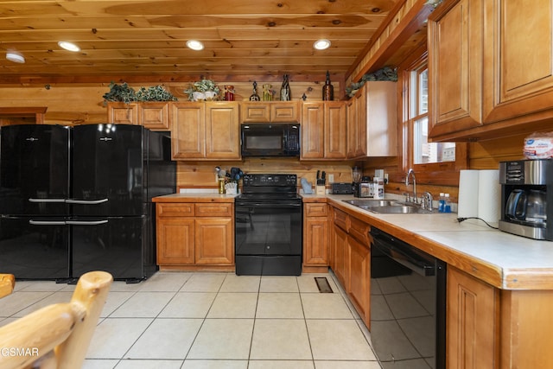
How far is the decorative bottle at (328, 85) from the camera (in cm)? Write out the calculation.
Opposite edges: (327, 71), (327, 101)
True span ~ 39.2 cm
Span in pixels = 101 - 71 = 30 px
Focal length ~ 250 px
Depth = focal length * true span / span in pixels = 250 * 39.2 / 30 = 326.7 cm
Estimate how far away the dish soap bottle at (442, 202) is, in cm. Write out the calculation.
Opposite edges: (442, 192), (441, 212)
True span ~ 14.0 cm
Span in pixels = sqrt((442 - 441)**2 + (212 - 192)**2) = 20 px
Depth = focal length * true span / span in pixels = 250 * 14.0 / 20 = 175.0 cm
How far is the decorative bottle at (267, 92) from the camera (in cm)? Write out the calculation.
Opposite edges: (267, 83), (267, 101)
True span ~ 23.0 cm
Span in pixels = 101 - 83 = 18 px
Depth = focal length * true span / span in pixels = 250 * 23.0 / 18 = 319.4 cm
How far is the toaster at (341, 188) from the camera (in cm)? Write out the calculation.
Opposite edges: (330, 188), (353, 188)
True span ~ 29.2 cm
Span in pixels = 353 - 330 = 23 px
Depth = focal length * true span / span in pixels = 250 * 29.2 / 23 = 317.4 cm
